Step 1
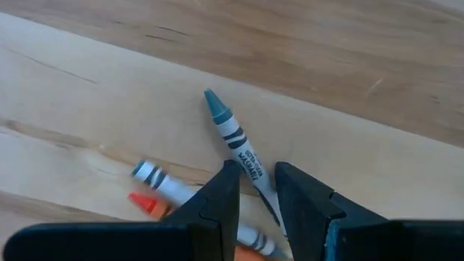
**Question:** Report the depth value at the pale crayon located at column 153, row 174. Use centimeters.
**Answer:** 11.1cm

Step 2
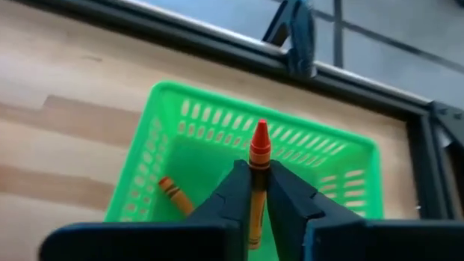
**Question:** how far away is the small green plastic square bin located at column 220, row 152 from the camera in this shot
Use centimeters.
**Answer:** 19.1cm

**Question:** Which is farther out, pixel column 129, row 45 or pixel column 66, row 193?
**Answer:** pixel column 129, row 45

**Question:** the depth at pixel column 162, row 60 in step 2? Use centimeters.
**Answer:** 21.2cm

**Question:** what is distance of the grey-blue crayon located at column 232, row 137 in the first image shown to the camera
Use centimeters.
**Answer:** 9.5cm

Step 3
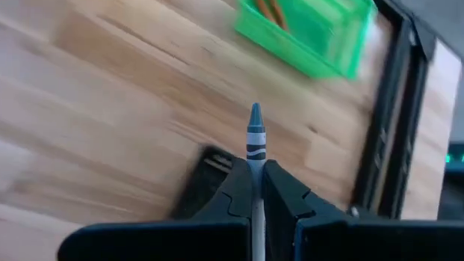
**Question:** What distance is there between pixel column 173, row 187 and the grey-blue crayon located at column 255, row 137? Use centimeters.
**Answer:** 16.2cm

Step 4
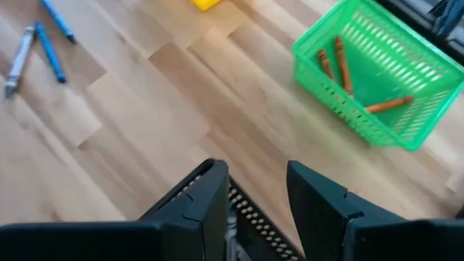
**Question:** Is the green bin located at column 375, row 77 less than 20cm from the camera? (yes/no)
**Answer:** no

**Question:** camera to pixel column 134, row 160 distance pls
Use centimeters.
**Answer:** 26.3cm

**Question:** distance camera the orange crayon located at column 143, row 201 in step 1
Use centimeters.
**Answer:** 12.0cm

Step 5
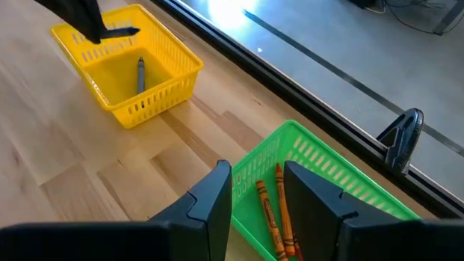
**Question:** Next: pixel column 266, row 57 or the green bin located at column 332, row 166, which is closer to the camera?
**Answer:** the green bin located at column 332, row 166

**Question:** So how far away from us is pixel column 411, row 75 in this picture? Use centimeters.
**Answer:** 181.0cm

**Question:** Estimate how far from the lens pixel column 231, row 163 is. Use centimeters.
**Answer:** 26.9cm

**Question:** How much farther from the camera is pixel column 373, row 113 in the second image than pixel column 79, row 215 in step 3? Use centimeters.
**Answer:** 4.0cm

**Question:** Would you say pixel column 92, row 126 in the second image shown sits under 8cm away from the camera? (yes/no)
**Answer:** no

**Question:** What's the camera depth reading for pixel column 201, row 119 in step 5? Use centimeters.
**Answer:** 29.9cm

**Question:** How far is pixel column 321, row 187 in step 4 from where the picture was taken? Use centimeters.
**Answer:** 7.7cm

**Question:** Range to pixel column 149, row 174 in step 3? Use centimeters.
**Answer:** 23.4cm

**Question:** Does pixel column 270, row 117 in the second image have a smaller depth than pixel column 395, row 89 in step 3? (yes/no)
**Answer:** yes

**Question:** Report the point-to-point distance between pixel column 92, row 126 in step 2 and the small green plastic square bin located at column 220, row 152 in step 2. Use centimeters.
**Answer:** 9.5cm

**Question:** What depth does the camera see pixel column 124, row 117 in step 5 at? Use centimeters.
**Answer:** 25.2cm

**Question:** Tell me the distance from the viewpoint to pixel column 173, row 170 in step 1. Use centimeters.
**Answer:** 11.2cm

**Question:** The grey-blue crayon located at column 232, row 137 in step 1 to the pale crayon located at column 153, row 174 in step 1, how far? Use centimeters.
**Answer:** 4.3cm

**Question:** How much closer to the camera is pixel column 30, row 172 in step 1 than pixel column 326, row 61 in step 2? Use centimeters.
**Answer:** 139.0cm

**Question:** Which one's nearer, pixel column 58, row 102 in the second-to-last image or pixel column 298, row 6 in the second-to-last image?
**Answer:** pixel column 58, row 102 in the second-to-last image

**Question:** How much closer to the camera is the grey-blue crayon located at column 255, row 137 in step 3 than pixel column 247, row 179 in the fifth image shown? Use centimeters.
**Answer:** 12.8cm

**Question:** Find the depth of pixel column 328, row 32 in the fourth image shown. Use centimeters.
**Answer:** 28.1cm

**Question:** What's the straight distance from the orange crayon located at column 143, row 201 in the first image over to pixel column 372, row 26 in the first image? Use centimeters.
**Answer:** 12.1cm

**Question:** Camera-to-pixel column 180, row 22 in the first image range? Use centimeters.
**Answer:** 8.3cm

